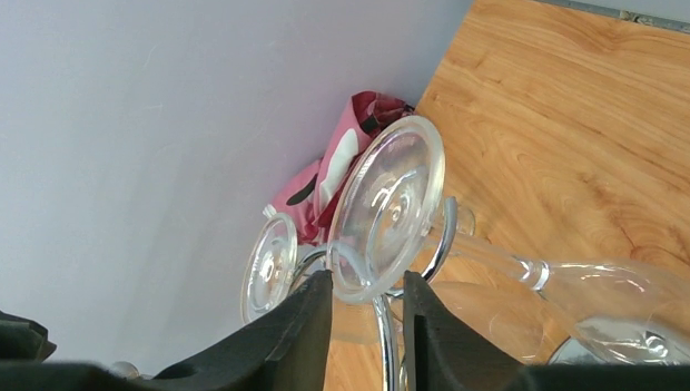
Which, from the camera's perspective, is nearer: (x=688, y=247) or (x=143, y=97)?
(x=688, y=247)

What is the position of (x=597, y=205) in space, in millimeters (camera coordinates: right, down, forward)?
(204, 8, 369)

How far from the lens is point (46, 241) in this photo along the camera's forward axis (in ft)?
2.393

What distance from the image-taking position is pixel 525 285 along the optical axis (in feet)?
1.299

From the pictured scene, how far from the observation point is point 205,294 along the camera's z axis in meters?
0.836

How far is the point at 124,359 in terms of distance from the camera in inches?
33.81

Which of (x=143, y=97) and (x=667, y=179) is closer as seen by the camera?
(x=667, y=179)

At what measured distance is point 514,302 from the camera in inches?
16.31

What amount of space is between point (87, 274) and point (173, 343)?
0.196 metres

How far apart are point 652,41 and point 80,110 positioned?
0.660 meters

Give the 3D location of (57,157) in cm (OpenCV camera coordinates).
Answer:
(-38.5, -5.0, 67.9)

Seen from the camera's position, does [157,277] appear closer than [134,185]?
No

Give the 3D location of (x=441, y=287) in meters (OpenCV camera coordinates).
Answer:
(0.104, 0.099, 0.501)

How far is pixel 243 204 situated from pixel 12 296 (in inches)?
14.52

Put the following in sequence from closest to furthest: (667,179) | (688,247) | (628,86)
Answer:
(688,247) < (667,179) < (628,86)

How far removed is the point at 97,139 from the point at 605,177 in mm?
630

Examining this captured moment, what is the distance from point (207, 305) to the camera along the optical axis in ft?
2.776

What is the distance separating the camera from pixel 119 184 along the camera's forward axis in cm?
71.5

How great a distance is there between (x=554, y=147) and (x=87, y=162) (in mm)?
606

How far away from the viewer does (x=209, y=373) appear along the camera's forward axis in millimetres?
70

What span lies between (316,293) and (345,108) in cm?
63.7

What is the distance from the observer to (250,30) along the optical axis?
65.8 centimetres

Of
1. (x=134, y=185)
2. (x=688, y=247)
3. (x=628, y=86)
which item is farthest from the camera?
(x=134, y=185)
